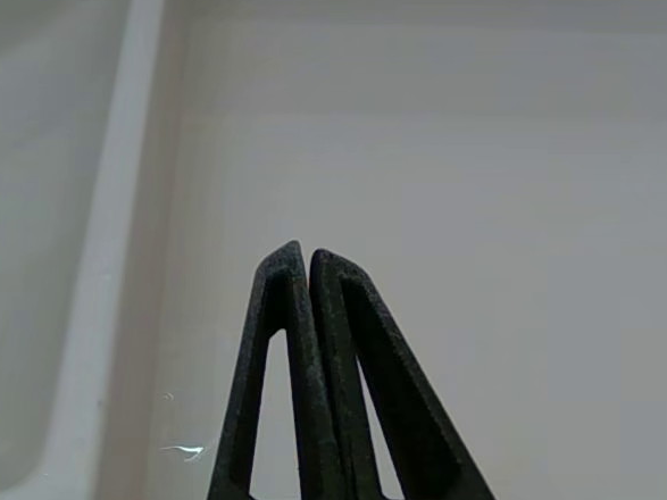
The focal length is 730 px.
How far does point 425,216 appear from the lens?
1.078 feet

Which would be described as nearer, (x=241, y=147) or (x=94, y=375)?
(x=94, y=375)

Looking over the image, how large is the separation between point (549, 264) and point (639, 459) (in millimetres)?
88

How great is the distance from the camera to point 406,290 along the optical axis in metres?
0.304

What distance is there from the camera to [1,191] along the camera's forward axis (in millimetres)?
348

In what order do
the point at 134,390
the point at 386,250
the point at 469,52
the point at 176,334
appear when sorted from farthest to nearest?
1. the point at 469,52
2. the point at 386,250
3. the point at 176,334
4. the point at 134,390

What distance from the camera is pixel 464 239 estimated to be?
1.059ft

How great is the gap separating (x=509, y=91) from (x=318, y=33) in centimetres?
10.4

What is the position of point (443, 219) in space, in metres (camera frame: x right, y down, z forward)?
(0.047, -0.013, 0.328)

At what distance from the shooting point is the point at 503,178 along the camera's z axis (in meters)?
0.346

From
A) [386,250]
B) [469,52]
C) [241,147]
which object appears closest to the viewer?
[386,250]

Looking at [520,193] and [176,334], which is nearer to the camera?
[176,334]

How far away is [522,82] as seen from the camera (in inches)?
15.28

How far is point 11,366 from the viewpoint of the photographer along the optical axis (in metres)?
0.292

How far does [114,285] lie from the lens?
236 millimetres

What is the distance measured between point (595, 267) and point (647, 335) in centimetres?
3.5

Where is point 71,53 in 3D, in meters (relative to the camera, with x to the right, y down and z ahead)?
(-0.137, -0.102, 0.377)

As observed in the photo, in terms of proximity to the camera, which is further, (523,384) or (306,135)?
(306,135)

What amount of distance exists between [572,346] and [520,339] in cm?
2.0

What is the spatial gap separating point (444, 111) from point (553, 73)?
0.067 meters

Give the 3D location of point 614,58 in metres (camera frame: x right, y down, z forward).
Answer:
(0.145, -0.099, 0.406)

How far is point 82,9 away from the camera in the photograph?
1.255 ft
